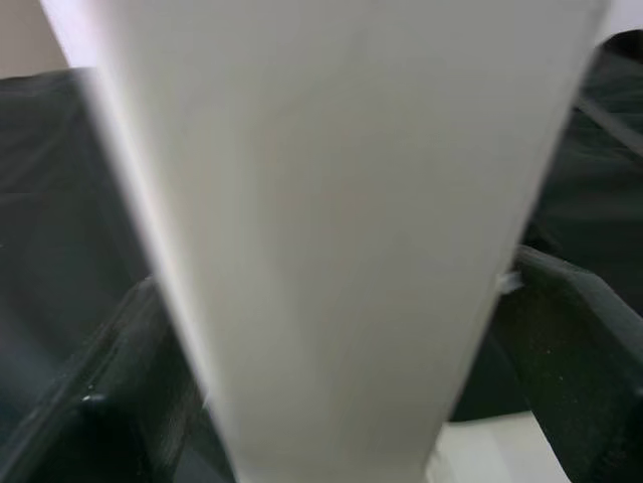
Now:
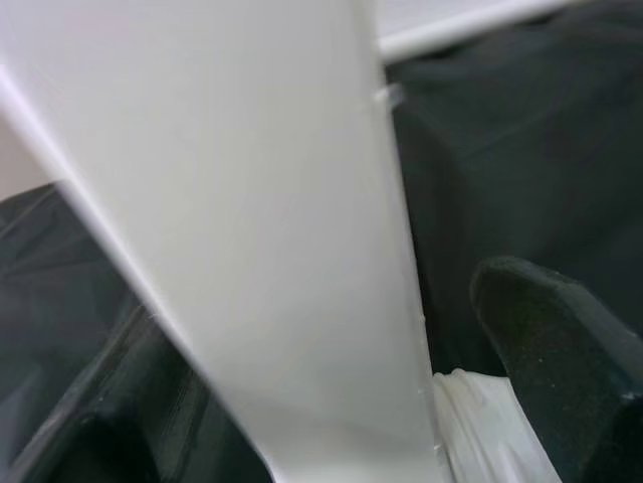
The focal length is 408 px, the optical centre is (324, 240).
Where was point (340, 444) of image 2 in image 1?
out of view
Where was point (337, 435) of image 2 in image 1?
out of view
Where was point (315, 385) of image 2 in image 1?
out of view
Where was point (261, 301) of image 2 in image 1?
out of view
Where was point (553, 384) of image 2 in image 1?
on the gripper
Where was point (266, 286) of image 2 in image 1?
out of view
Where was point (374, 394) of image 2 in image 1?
out of view
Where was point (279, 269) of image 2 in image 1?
out of view
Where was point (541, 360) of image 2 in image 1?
on the gripper
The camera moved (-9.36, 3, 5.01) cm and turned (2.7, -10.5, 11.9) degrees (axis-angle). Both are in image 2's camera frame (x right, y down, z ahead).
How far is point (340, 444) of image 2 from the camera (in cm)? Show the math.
Match in image 1: out of view, so can't triangulate
Estimated depth ≈ 7.7 cm
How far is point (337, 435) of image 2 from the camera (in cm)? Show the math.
Match in image 1: out of view, so can't triangulate
Estimated depth ≈ 7.5 cm
